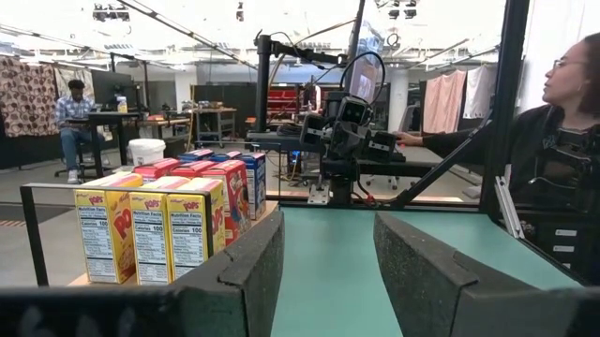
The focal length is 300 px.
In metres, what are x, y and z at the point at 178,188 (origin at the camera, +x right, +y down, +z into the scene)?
(-0.143, 0.020, 0.349)

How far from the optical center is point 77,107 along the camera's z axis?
3.739 m

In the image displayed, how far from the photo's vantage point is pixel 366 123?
2.075 ft

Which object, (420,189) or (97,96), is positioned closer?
(420,189)

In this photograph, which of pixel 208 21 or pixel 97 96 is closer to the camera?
pixel 97 96

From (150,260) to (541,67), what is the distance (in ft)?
15.220

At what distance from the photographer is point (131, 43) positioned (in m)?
4.973

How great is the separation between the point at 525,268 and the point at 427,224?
0.205 meters

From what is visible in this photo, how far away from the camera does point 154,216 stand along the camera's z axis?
0.337 meters

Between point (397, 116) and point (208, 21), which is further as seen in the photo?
point (397, 116)

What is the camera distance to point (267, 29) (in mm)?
4925

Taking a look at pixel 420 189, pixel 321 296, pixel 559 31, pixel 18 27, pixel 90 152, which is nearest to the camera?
pixel 321 296

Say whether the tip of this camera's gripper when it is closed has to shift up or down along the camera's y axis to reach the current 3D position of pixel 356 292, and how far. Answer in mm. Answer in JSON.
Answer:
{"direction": "down", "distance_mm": 155}

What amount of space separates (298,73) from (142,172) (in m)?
4.411

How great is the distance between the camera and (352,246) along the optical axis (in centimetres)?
57.2

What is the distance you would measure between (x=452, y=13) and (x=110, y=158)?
5.614 metres

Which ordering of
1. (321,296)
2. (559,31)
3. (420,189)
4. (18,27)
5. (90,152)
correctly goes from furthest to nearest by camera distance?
(18,27) > (90,152) > (559,31) > (420,189) > (321,296)

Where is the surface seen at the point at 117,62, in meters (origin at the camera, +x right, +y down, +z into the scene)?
(-3.135, -1.851, 5.096)

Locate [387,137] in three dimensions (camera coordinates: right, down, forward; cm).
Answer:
(17.4, -7.0, 62.4)

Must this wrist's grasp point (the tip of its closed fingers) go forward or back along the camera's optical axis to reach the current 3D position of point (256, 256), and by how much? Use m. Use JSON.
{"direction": "back", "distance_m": 0.038}

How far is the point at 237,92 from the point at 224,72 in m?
0.420

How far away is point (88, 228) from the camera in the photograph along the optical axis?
1.157ft

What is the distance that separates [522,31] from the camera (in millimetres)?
638

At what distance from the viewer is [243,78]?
533.9 cm

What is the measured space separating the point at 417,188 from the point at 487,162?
17.2cm

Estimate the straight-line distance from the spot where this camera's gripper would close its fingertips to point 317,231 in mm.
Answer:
538

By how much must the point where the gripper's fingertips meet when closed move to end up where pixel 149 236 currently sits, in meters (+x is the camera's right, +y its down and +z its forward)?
(-0.184, 0.055, 0.233)
